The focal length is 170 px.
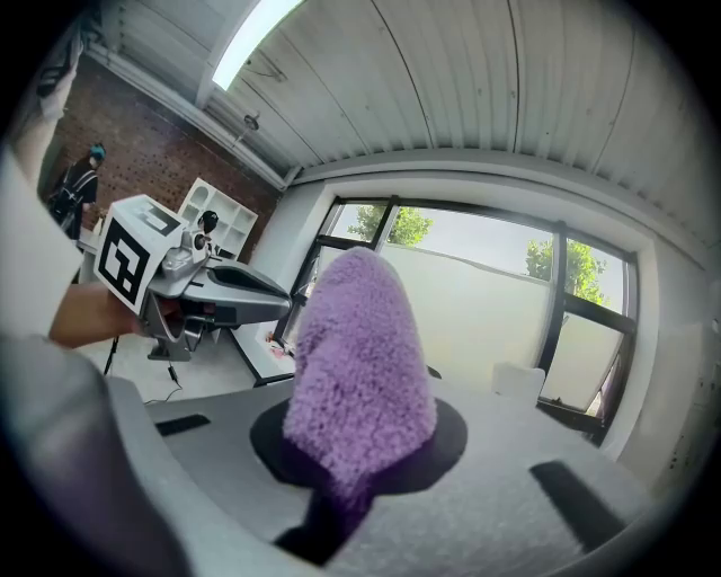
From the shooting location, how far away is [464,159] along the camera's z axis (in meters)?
1.10

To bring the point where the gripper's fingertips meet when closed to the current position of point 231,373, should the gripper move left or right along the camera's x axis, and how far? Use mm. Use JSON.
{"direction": "left", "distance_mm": 1522}

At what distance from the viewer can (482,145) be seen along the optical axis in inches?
39.58

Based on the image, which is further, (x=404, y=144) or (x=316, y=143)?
(x=316, y=143)

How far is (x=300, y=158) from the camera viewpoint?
2.18 m

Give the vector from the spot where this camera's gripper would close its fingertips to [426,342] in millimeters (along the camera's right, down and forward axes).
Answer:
(543, 437, 1216)

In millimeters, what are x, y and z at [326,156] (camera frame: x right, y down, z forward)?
(-491, -1744, 1984)

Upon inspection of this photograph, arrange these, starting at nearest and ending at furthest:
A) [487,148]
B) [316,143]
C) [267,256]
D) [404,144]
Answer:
[487,148] → [404,144] → [316,143] → [267,256]

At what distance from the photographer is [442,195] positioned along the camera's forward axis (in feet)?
4.88

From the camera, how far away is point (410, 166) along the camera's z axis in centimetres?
141.3

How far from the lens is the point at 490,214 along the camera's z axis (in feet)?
4.23

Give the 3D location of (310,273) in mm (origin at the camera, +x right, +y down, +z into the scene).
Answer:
(-706, -137, 2265)

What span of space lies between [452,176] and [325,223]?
1693mm

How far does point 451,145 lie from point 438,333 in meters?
1.67

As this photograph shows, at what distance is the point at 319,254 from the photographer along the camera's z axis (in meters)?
2.29

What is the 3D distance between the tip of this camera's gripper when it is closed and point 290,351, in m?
2.12

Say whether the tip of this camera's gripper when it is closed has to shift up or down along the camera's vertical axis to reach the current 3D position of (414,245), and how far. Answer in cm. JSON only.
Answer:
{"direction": "up", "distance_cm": 43.7}

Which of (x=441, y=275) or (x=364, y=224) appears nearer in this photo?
(x=441, y=275)

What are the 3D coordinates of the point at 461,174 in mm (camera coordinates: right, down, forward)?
(861, -947, 1200)

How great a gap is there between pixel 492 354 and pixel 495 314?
30.3 centimetres

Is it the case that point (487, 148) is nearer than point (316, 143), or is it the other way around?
point (487, 148)

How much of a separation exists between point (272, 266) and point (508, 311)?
2.65 m

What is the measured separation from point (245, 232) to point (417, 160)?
2.50 meters

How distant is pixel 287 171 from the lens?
2552 millimetres

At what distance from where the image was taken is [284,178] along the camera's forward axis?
2.42 m

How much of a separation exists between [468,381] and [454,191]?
5.348ft

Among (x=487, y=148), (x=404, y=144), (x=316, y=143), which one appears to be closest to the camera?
(x=487, y=148)
